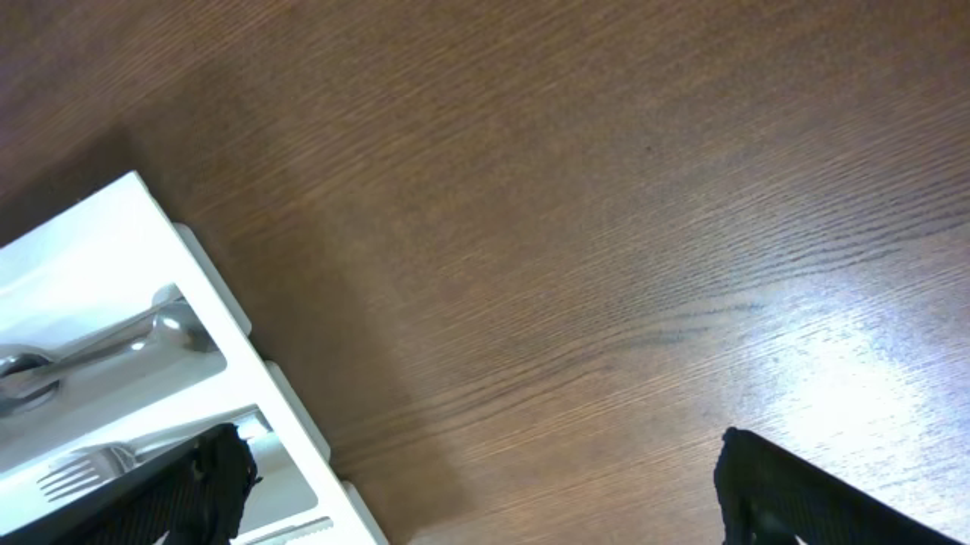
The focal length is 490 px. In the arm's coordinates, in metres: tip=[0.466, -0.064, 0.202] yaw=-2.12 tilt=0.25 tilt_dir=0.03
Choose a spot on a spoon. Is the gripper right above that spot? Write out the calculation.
Spoon: pixel (170, 326)
Spot straight below the gripper: (530, 253)
Offset right in the image ≈ -0.251 m
Offset up in the image ≈ -0.060 m
Image right, in the arm's axes = (cos(yaw), sin(yaw)) = (cos(-2.12), sin(-2.12)) = (-0.522, -0.853)
Image up, in the arm's axes = (-sin(yaw), cos(yaw)) = (0.853, -0.522)
Move = offset right × image right + offset up × image up = -0.251 × (-0.522, -0.853) + (-0.060) × (0.853, -0.522) = (0.080, 0.245) m
New position = tip + move = (0.466, -0.064) + (0.080, 0.245) = (0.546, 0.181) m
Length of the move = √(0.080² + 0.245²) = 0.258 m
Lined up (within 0.02 m)? 0.258 ≥ 0.02, so no
